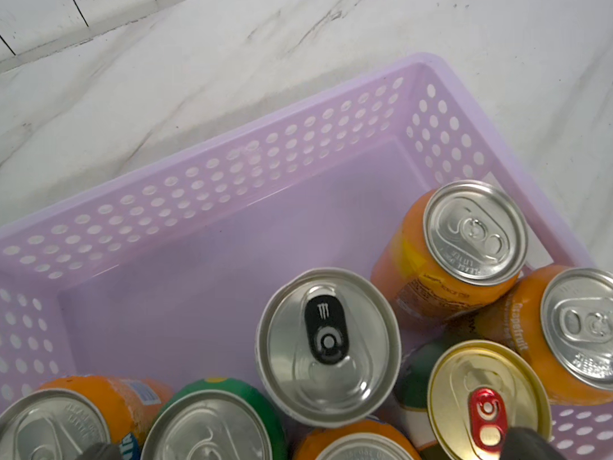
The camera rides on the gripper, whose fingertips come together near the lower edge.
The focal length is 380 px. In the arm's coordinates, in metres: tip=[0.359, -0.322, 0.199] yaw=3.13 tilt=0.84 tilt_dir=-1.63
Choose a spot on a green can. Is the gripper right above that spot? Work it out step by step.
Green can: at (213, 456)
Where the gripper would land: (283, 433)
Error right in the picture ≈ -0.029 m
Error up in the picture ≈ -0.007 m
Picture right, in the arm's axes = (cos(yaw), sin(yaw)) = (cos(3.13), sin(3.13)) = (-1.000, 0.012)
Picture up, in the arm's axes = (-sin(yaw), cos(yaw)) = (-0.012, -1.000)
Move = error right · picture right + error up · picture up = -0.029 · (-1.000, 0.012) + (-0.007) · (-0.012, -1.000) = (0.029, 0.007) m
New position = tip + move = (0.359, -0.322) + (0.029, 0.007) = (0.388, -0.315) m
Length of the move = √(0.029² + 0.007²) = 0.030 m
Lined up (within 0.02 m)? 0.030 ≥ 0.02, so no
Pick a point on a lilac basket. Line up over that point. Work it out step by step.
Lilac basket: at (131, 280)
Where the gripper would land: (283, 433)
Error right in the picture ≈ -0.111 m
Error up in the picture ≈ 0.091 m
Picture right, in the arm's axes = (cos(yaw), sin(yaw)) = (cos(3.13), sin(3.13)) = (-1.000, 0.012)
Picture up, in the arm's axes = (-sin(yaw), cos(yaw)) = (-0.012, -1.000)
Move = error right · picture right + error up · picture up = -0.111 · (-1.000, 0.012) + 0.091 · (-0.012, -1.000) = (0.110, -0.092) m
New position = tip + move = (0.359, -0.322) + (0.110, -0.092) = (0.469, -0.414) m
Length of the move = √(0.110² + (-0.092)²) = 0.143 m
Lined up already (within 0.02 m)? 0.143 ≥ 0.02, so no
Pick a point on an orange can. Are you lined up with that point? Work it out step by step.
Orange can: at (572, 318)
Where the gripper would land: (283, 433)
Error right in the picture ≈ 0.133 m
Error up in the picture ≈ 0.045 m
Picture right, in the arm's axes = (cos(yaw), sin(yaw)) = (cos(3.13), sin(3.13)) = (-1.000, 0.012)
Picture up, in the arm's axes = (-sin(yaw), cos(yaw)) = (-0.012, -1.000)
Move = error right · picture right + error up · picture up = 0.133 · (-1.000, 0.012) + 0.045 · (-0.012, -1.000) = (-0.134, -0.043) m
New position = tip + move = (0.359, -0.322) + (-0.134, -0.043) = (0.225, -0.365) m
Length of the move = √((-0.134)² + (-0.043)²) = 0.141 m
Lined up (within 0.02 m)? 0.141 ≥ 0.02, so no
